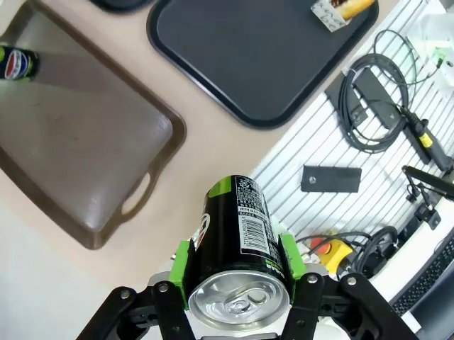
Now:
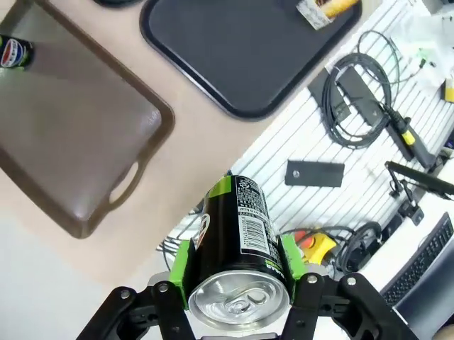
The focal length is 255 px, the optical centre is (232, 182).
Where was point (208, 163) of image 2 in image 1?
[222, 174]
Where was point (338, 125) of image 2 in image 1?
[354, 128]
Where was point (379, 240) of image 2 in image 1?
[396, 244]
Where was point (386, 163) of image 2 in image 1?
[403, 167]
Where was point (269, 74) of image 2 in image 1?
[284, 80]
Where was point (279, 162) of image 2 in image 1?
[295, 168]
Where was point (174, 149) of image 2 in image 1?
[186, 160]
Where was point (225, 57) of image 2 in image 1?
[237, 63]
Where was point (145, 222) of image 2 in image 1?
[159, 232]
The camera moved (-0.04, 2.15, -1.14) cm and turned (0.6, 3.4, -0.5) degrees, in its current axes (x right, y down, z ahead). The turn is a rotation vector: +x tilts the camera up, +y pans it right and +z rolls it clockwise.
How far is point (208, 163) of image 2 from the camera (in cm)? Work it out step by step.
Match in image 1: (222, 174)
Lens distortion: small
With the camera's turn undone = (222, 174) rotated by (-0.6, -3.4, 0.5) degrees = (207, 176)
Disparity in y = 176 − 163 = 13 px
Pixels from centre = 176 − 182 = -6 px
Depth = (focal length × move down − pixels from centre × move ahead) / disparity = (255 × 2.15 − (-6) × (-1.14)) / 13 = (548.25 − 6.84) / 13 = 541.41 / 13 = 41.6 cm
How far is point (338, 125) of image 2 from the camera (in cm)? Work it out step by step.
Match in image 1: (354, 128)
Lens distortion: too large to triangulate
Depth ≈ 55.8 cm
